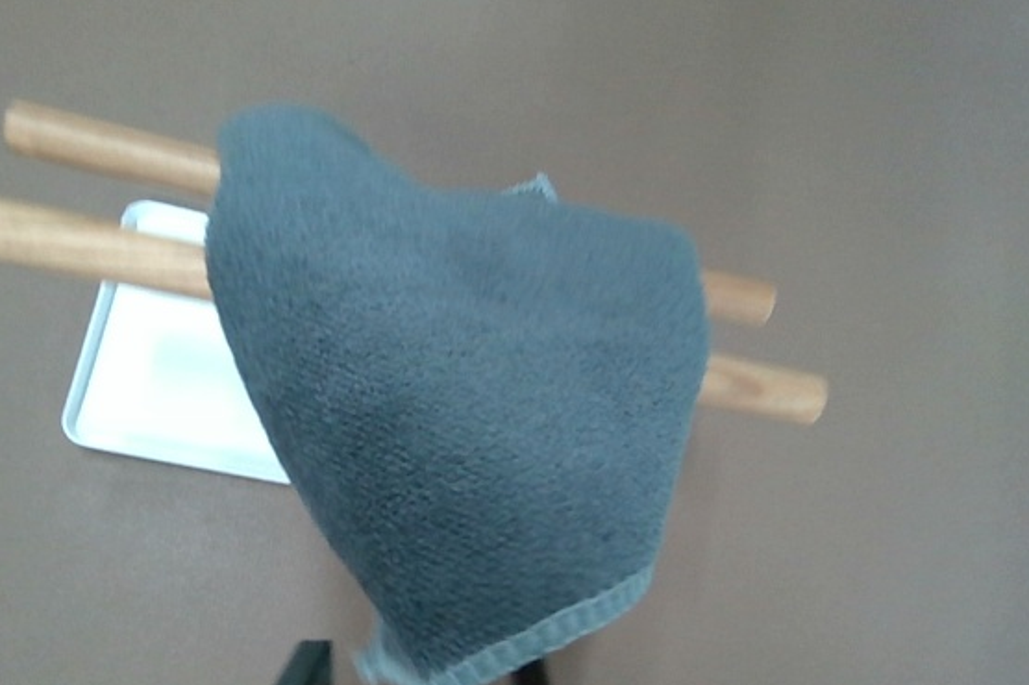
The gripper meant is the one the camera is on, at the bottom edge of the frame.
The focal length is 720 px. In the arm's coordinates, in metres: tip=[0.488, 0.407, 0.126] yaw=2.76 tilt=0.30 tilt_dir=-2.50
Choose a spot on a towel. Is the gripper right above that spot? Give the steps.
Towel: pixel (472, 363)
Going straight down, the gripper lands at: (419, 681)
Offset right in the picture ≈ 0.007 m
Offset up in the picture ≈ 0.064 m
Picture right, in the arm's axes = (cos(yaw), sin(yaw)) = (cos(2.76), sin(2.76)) = (-0.928, 0.372)
Picture up, in the arm's axes = (-sin(yaw), cos(yaw)) = (-0.372, -0.928)
Move = offset right × picture right + offset up × picture up = 0.007 × (-0.928, 0.372) + 0.064 × (-0.372, -0.928) = (-0.030, -0.057) m
New position = tip + move = (0.488, 0.407) + (-0.030, -0.057) = (0.458, 0.350) m
Distance to move = √((-0.030)² + (-0.057)²) = 0.064 m
Lined up (within 0.02 m)? 0.064 ≥ 0.02, so no
